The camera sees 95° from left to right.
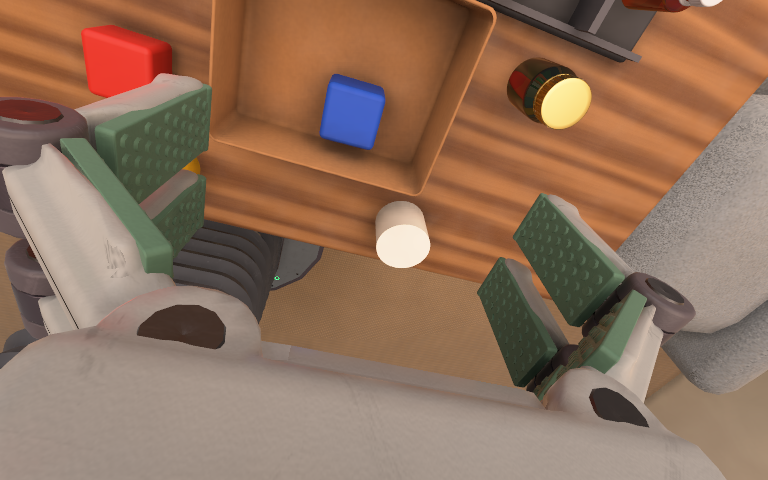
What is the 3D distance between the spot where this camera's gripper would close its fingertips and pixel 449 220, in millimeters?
393

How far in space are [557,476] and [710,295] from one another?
1602 millimetres

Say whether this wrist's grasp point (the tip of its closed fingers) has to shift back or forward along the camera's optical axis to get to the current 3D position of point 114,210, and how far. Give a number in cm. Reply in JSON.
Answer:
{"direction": "back", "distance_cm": 7.9}

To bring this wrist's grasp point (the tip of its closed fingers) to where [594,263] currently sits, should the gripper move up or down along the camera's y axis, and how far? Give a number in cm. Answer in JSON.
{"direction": "down", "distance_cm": 1.8}

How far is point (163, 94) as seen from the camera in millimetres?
86

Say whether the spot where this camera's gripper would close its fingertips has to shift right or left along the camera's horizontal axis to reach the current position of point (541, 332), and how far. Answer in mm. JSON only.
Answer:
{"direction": "right", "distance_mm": 54}

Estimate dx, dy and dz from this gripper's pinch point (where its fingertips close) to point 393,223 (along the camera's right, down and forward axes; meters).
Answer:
(0.017, -0.009, 0.316)

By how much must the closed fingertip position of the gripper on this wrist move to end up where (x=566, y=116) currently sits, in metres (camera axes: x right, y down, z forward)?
(0.179, -0.106, 0.209)

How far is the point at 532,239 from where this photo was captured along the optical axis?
0.125 meters

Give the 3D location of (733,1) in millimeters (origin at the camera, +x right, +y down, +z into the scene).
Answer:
(361, -246, 365)

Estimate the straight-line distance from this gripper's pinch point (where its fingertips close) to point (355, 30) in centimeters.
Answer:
31.3

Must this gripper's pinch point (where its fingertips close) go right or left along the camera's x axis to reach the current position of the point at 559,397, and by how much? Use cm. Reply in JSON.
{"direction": "right", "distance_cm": 2.9}

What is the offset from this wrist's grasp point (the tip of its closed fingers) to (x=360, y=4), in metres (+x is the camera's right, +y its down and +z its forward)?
(-0.018, -0.223, 0.223)

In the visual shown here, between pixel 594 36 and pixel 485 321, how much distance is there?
1.631 meters

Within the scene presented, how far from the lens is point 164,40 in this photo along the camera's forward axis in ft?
1.202

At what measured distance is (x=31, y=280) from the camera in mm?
71

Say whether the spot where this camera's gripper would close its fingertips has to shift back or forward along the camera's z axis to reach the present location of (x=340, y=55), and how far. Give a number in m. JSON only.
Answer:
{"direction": "forward", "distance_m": 0.248}

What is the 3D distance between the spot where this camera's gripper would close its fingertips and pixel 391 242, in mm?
325

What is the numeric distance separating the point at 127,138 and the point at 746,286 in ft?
5.542

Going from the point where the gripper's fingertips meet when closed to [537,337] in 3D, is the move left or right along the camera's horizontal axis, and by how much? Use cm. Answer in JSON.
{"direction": "right", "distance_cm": 5.3}
